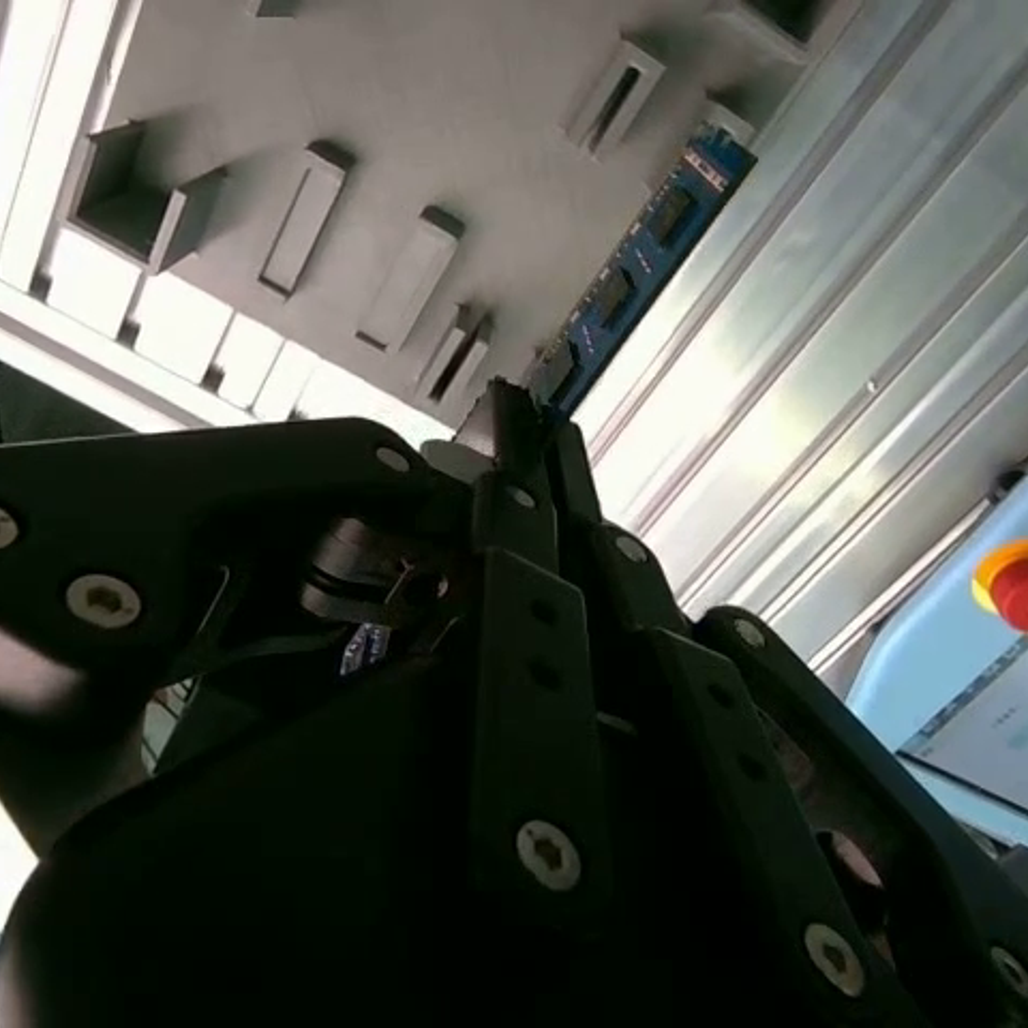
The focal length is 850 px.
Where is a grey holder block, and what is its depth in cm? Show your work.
Position in the image: (150, 223)
Opposite edges: (84, 161), (204, 231)
Apparent size = √((204 - 84)² + (231 - 161)²) = 139 px
Actual size ≈ 4.7 cm
Distance = focal length · actual size / apparent size = 850 · 4.7 / 139 = 28.7 cm
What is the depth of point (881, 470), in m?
0.364
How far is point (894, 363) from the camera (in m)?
0.339
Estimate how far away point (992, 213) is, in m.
0.308
